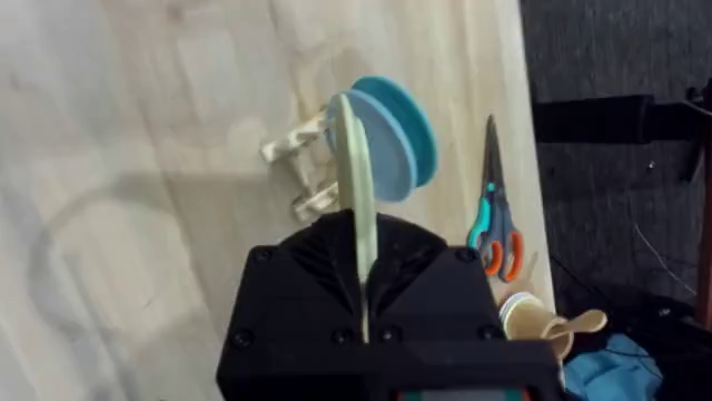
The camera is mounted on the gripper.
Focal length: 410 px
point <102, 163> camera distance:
34 cm
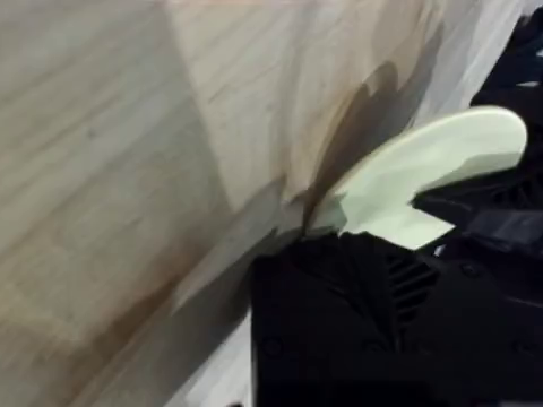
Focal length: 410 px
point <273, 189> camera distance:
14 cm
